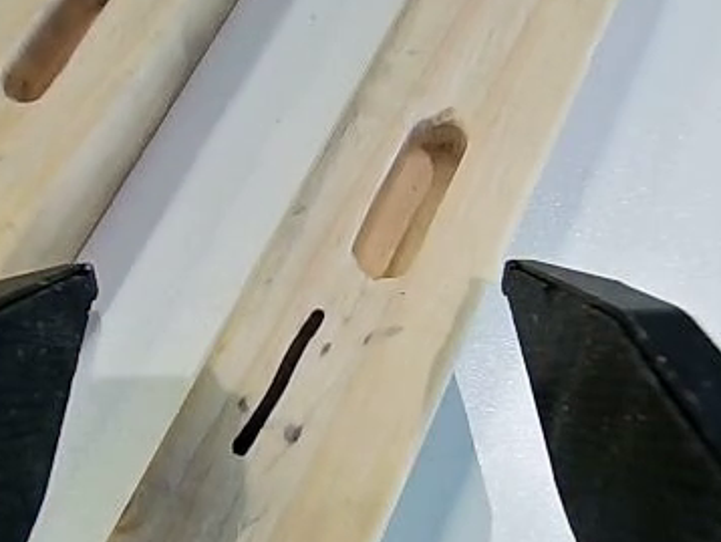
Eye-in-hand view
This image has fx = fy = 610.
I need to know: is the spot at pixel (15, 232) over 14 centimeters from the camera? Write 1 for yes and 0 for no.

0

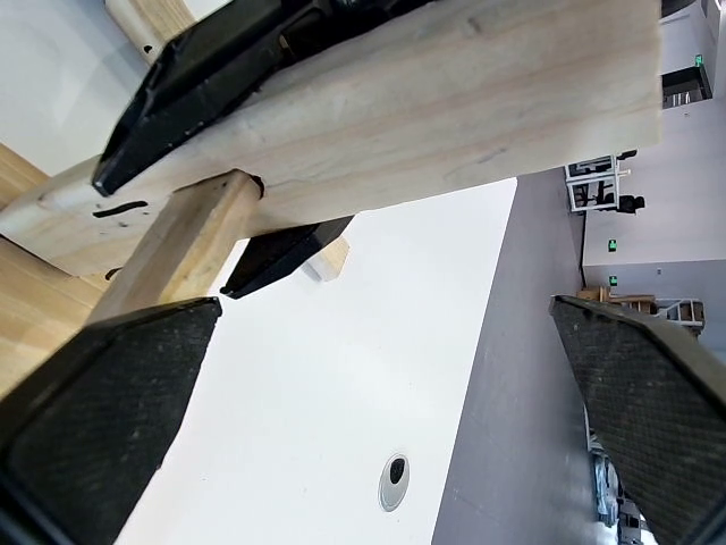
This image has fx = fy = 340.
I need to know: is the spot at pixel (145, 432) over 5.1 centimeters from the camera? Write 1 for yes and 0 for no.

1

